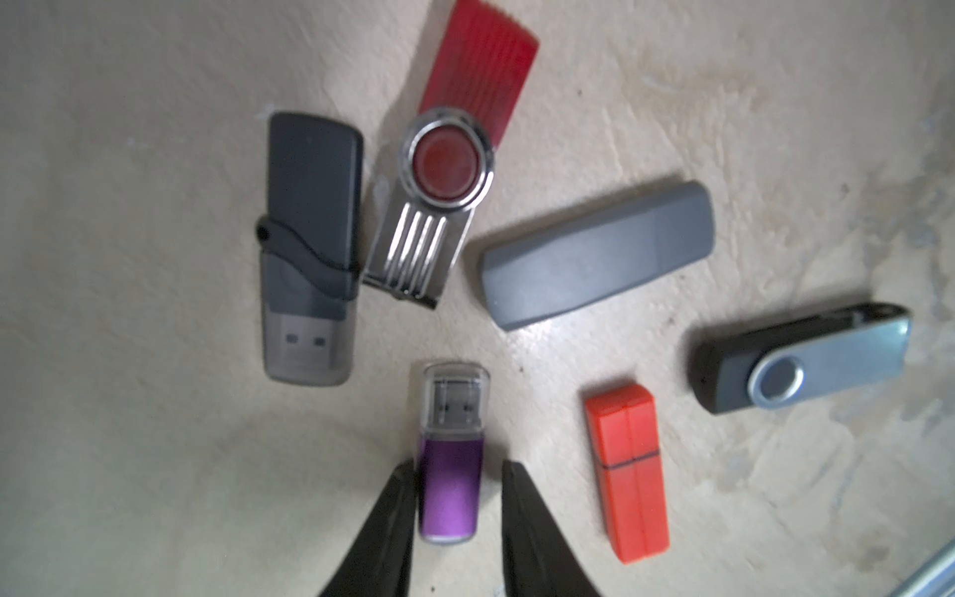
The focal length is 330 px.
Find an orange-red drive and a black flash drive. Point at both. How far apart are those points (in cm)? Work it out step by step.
Orange-red drive: pixel (621, 413), depth ≈ 8.8 cm
Black flash drive: pixel (306, 231), depth ≈ 6.8 cm
Gap across the image ≈ 8.5 cm
Depth gap = 8.8 − 6.8 = 2.0 cm
Distance = √(gap across the image² + depth gap²) = √(8.5² + 2.0²) = 8.7 cm
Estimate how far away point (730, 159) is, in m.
0.078
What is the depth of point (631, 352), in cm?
8.8
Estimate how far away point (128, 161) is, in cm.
6.6
